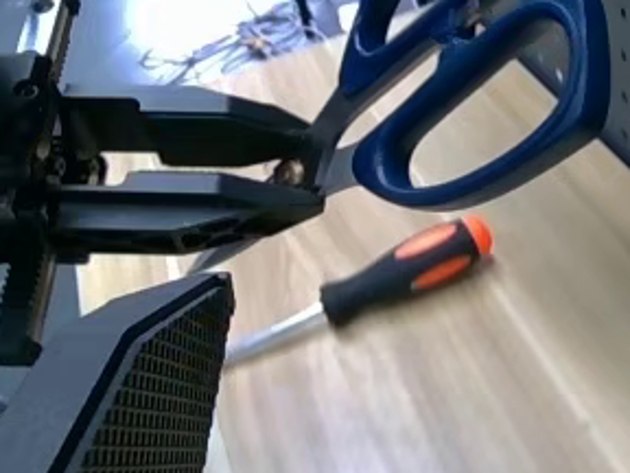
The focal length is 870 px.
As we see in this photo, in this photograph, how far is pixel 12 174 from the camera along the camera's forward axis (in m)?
0.239

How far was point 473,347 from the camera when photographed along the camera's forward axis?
0.384 m

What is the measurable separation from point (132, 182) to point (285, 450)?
161 mm

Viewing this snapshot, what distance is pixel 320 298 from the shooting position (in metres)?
0.413

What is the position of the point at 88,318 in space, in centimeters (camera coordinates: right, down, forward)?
(-2.1, 0.8, 8.7)

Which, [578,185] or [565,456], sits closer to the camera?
[565,456]

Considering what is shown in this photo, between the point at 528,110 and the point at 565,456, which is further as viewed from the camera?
the point at 528,110

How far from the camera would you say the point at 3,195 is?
24.0 cm

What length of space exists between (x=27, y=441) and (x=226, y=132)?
19.7cm

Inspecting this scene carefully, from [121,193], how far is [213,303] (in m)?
0.158

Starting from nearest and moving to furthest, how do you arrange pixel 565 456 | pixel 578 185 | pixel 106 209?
pixel 106 209 → pixel 565 456 → pixel 578 185

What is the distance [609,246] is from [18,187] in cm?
28.2

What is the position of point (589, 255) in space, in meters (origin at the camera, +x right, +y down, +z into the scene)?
(0.135, 0.009, 0.412)

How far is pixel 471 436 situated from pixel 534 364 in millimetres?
46

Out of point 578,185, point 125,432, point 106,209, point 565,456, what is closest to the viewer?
point 125,432

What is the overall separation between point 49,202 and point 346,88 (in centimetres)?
8.9

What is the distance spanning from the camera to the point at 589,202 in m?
0.440

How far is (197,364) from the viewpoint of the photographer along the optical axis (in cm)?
9.3

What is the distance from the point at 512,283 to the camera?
409 mm

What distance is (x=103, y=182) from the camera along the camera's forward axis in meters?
0.280

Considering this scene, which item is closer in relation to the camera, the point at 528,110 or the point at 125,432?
the point at 125,432

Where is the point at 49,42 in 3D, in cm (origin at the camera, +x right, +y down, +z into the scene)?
(-7.6, -5.6, 26.2)

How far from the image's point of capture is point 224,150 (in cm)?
26.7
